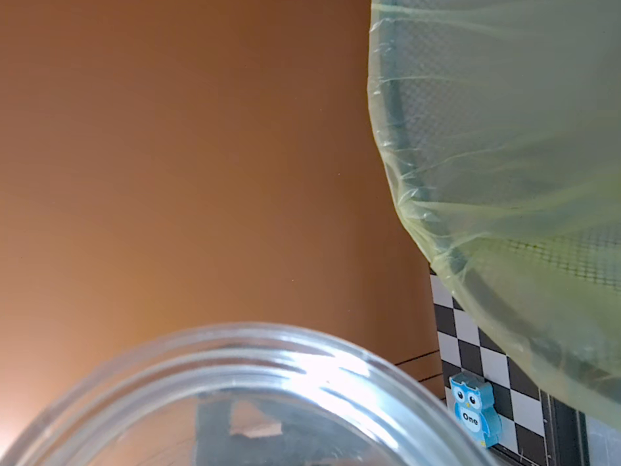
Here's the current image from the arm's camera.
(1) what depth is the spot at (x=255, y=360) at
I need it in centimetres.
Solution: 9.3 centimetres
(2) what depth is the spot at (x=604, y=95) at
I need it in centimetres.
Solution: 24.4 centimetres
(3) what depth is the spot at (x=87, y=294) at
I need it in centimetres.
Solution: 50.5 centimetres
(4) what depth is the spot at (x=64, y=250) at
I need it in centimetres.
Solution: 49.3 centimetres
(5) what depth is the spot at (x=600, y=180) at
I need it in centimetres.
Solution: 23.2 centimetres
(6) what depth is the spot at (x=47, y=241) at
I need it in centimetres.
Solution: 48.5 centimetres
